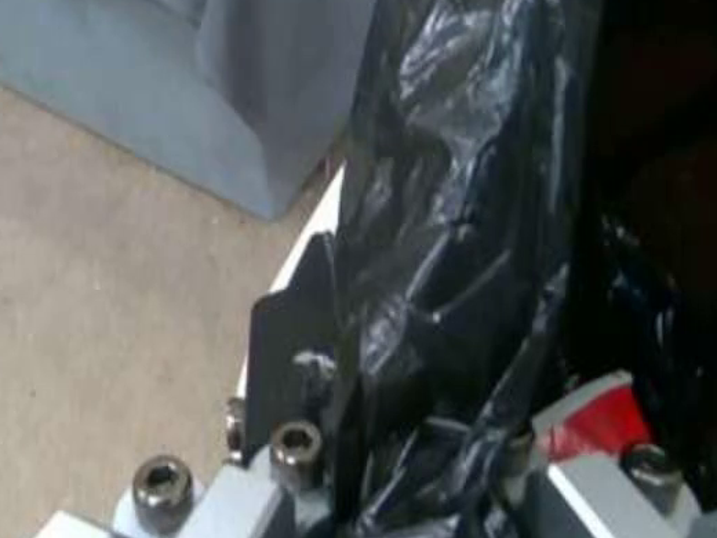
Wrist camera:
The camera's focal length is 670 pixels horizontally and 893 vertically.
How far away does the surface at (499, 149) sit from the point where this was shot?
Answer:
100 millimeters.
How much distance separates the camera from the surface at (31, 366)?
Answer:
561 millimeters.
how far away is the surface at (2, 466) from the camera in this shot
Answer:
509 millimeters.
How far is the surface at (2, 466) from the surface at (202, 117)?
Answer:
273 millimeters.
